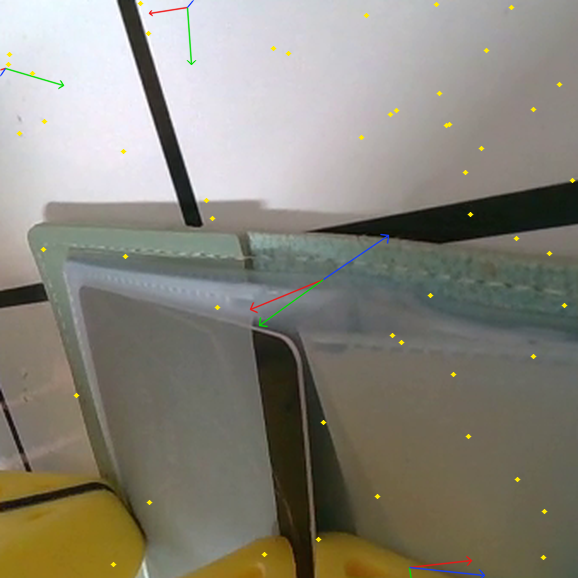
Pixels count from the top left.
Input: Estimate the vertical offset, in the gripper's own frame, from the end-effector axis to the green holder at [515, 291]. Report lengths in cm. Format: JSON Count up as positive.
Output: {"up_cm": 4.5}
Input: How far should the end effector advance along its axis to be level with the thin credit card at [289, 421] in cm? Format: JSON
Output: {"answer_cm": 0.9}
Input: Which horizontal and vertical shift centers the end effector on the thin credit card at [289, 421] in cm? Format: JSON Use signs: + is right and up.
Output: {"right_cm": -0.2, "up_cm": 1.9}
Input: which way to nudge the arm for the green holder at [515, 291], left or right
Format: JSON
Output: {"answer": "right"}
